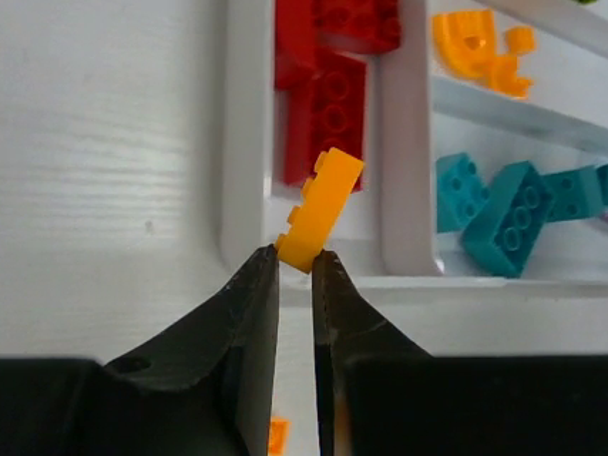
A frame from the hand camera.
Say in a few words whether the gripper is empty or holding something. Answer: Holding something
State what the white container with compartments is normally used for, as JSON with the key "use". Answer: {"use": "holding and sorting small items"}
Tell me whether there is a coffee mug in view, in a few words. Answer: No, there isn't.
